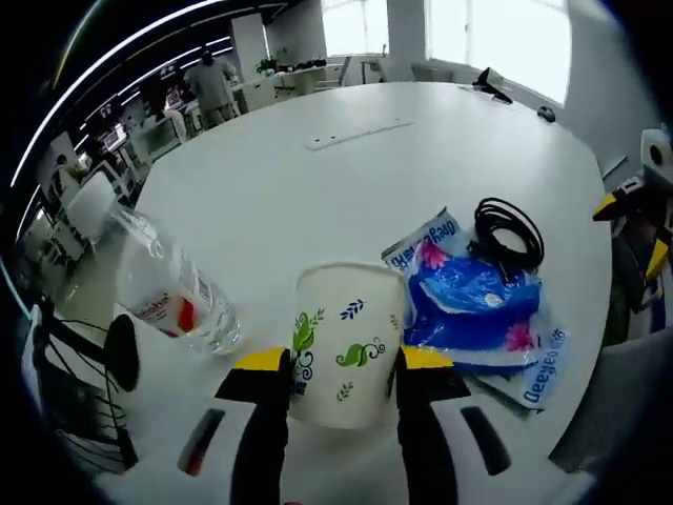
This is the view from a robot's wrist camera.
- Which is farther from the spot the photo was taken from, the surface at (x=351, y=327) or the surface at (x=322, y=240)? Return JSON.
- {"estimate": "surface at (x=322, y=240)"}
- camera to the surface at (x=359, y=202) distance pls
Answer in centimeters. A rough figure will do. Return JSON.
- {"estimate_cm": 28}
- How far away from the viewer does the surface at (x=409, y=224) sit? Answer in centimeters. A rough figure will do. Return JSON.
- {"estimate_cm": 25}
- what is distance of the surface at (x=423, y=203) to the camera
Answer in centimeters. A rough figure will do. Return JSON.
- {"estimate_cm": 27}
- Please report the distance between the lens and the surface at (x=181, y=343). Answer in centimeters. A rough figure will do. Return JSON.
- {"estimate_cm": 18}
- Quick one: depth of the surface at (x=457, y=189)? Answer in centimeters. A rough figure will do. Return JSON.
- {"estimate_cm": 29}
